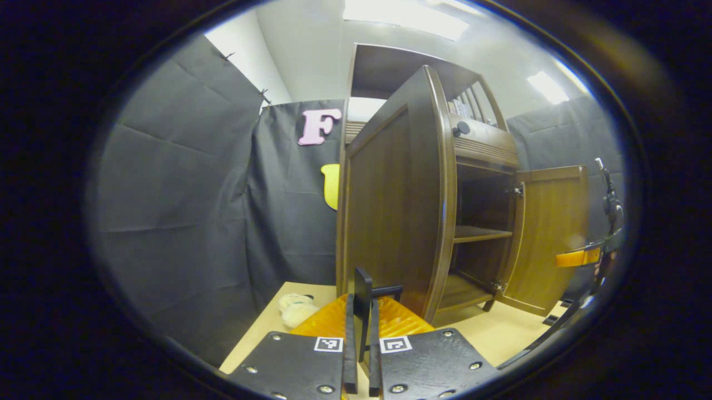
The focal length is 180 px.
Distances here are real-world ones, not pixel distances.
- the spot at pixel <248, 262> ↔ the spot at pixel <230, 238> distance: 118 mm
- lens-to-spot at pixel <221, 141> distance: 384 mm
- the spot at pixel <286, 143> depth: 533 mm
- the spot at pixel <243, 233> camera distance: 462 mm
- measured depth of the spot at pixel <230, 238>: 412 mm
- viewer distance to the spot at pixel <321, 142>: 533 mm
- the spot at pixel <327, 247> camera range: 493 mm
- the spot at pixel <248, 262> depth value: 468 mm
